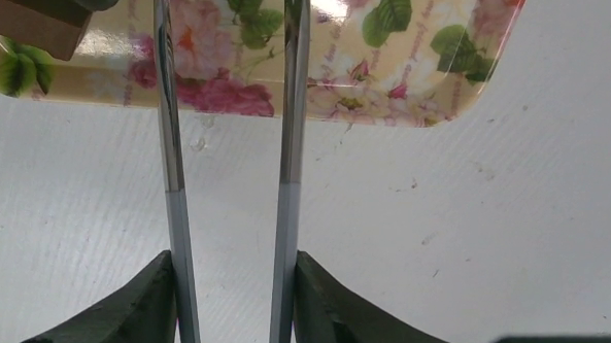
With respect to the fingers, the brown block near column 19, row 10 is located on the left.
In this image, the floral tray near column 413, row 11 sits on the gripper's right.
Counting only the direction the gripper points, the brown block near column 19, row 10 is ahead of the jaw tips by six centimetres.
